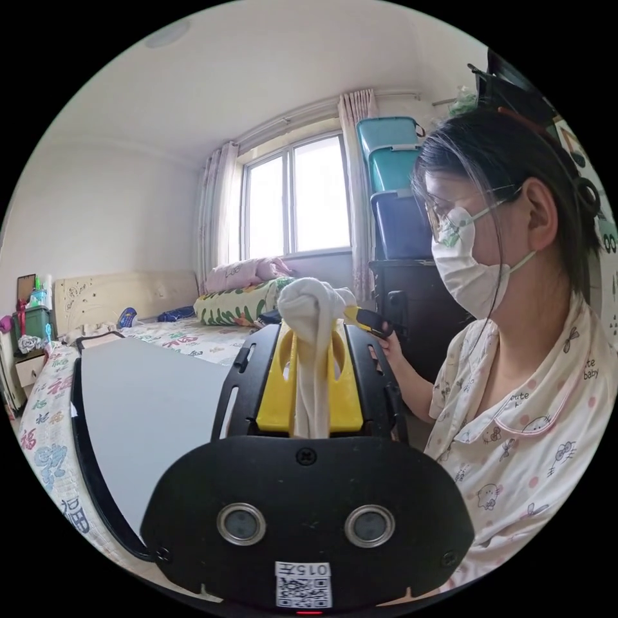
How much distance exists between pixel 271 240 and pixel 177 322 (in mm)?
1608

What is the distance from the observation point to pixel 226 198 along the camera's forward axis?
2065mm

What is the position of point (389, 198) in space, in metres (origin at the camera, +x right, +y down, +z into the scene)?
(0.445, -0.674, 0.861)

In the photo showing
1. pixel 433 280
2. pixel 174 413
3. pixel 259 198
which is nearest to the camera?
pixel 174 413

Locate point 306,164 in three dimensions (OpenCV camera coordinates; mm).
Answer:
(-92, -2017, 1921)

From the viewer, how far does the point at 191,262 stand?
2592 millimetres

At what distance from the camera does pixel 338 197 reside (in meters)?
1.859

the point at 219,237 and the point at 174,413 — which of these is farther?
the point at 219,237

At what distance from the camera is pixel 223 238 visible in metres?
2.159

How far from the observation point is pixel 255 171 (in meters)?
2.260

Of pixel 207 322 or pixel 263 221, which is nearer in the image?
pixel 207 322

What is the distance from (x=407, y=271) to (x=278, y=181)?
2.289 meters

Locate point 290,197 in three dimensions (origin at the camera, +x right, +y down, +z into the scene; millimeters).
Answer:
(-304, -1543, 2079)

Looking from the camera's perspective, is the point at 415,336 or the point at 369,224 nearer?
the point at 415,336

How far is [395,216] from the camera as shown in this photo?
2.890 ft

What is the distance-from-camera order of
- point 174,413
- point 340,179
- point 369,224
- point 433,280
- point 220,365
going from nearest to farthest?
point 174,413, point 220,365, point 433,280, point 369,224, point 340,179

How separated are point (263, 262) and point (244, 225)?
1438 mm

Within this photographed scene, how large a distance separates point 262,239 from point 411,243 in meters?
2.074

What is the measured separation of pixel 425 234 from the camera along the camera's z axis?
831 mm

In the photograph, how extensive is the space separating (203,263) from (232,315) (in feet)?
5.047

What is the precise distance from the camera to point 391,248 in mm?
940

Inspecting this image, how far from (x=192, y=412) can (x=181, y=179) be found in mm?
3565

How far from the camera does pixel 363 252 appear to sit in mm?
1450
